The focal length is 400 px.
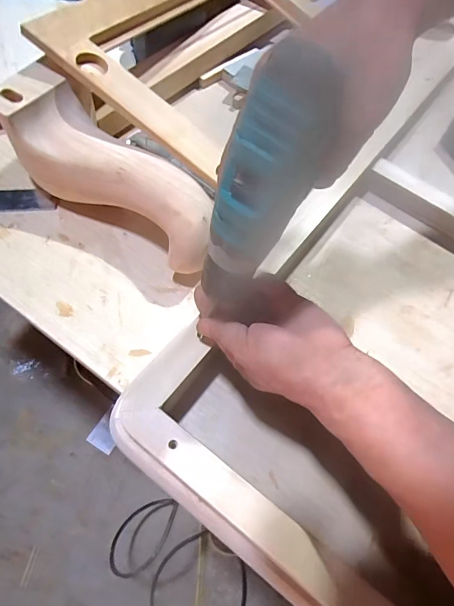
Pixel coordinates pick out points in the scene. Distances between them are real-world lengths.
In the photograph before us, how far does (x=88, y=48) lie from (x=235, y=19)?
13.95 inches

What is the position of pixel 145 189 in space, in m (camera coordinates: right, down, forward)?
(-0.091, -0.128, 0.445)

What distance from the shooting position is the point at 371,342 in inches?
18.83

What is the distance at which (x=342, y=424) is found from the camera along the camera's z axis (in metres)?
0.297

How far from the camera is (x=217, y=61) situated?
2.253 feet

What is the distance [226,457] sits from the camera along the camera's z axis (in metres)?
0.401

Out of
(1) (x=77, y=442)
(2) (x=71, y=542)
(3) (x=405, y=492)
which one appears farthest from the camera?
(1) (x=77, y=442)

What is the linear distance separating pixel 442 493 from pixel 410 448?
3.1cm

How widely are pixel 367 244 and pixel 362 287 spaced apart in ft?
0.240

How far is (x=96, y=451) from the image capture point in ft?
3.823

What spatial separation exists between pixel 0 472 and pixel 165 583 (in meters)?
0.550

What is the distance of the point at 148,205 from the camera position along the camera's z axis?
450 mm

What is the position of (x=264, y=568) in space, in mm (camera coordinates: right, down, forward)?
(31, 223, 339)

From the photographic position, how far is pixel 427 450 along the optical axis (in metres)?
0.267

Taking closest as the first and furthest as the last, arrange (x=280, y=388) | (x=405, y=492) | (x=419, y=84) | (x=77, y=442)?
(x=405, y=492) < (x=280, y=388) < (x=419, y=84) < (x=77, y=442)

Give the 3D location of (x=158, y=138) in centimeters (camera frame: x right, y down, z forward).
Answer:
(-7.9, -18.8, 45.4)

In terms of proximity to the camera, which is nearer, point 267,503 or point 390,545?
point 267,503

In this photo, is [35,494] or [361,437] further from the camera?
[35,494]

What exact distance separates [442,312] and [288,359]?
11.76 inches

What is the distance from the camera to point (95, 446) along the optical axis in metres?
1.167

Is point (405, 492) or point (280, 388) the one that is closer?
point (405, 492)

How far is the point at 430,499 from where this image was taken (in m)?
0.259

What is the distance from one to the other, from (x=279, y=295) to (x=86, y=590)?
3.327 feet
